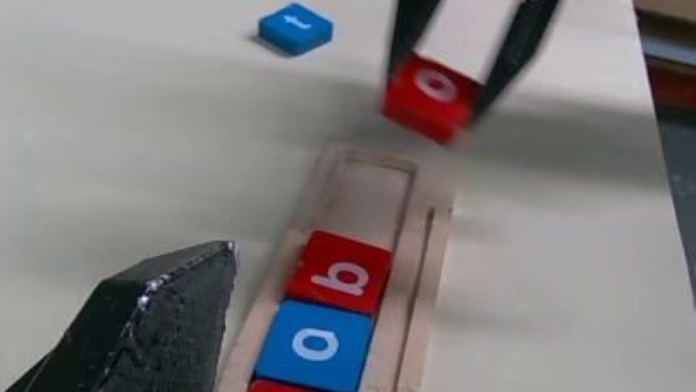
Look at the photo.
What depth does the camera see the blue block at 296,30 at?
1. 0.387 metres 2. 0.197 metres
1
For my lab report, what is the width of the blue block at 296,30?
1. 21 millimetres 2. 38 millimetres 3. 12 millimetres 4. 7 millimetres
2
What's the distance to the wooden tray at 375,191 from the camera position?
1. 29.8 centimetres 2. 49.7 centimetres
1
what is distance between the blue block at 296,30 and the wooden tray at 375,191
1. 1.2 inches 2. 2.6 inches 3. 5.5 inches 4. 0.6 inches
3
